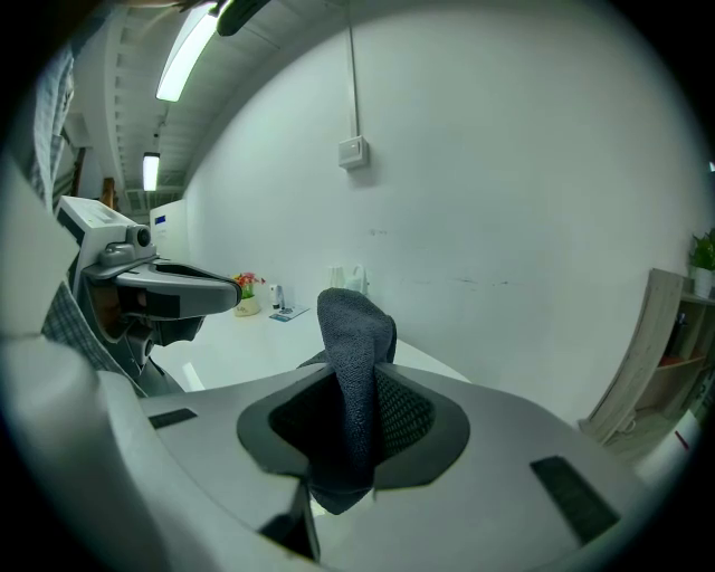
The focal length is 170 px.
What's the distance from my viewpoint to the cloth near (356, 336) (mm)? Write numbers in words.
one hundred eight millimetres

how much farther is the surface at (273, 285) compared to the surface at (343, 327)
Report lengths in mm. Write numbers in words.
six hundred twenty-nine millimetres

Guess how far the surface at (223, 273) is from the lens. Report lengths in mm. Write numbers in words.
one thousand two hundred twenty-seven millimetres

